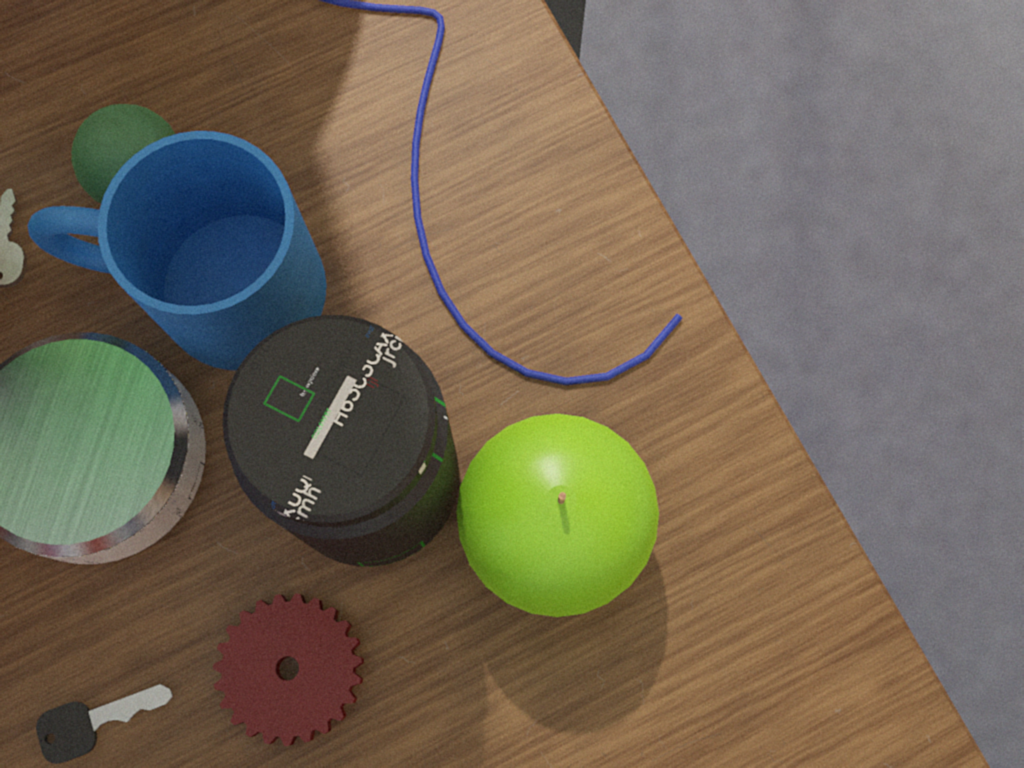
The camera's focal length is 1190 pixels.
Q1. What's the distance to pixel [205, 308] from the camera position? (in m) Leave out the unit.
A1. 0.408

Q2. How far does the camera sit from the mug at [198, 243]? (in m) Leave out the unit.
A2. 0.490

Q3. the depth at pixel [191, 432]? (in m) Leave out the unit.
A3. 0.447

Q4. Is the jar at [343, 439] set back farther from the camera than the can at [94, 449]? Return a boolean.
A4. false

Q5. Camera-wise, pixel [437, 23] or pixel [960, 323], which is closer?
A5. pixel [437, 23]

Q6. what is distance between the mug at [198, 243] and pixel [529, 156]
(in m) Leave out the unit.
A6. 0.142

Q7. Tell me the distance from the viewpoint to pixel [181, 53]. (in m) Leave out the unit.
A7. 0.515

